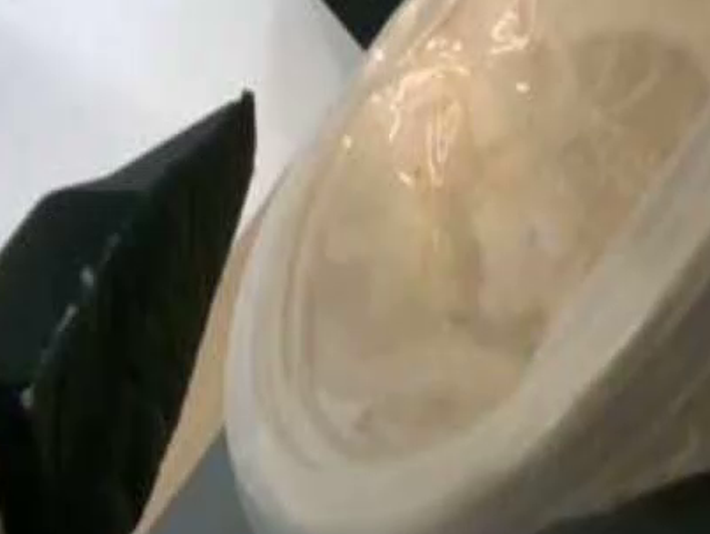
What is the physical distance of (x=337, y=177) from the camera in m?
0.236

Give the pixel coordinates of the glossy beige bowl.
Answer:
(569,166)

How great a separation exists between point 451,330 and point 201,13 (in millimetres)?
494

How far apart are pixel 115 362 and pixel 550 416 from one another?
45mm

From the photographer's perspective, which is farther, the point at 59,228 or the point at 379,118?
the point at 379,118

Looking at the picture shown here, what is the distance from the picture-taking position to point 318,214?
226 millimetres

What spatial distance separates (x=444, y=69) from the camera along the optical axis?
0.816 feet

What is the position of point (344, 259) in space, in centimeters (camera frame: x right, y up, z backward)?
(-0.2, 0.2, -21.8)

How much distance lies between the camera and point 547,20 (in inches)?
9.00

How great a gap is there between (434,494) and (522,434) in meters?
0.013

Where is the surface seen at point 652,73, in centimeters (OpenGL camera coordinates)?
(6.9, 3.4, -19.0)

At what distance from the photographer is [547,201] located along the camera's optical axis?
0.672ft

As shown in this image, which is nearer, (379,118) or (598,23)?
(598,23)

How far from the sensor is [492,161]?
229mm

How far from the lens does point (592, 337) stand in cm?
9.0

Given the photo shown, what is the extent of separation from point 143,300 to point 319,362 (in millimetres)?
85

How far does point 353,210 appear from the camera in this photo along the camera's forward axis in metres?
0.230
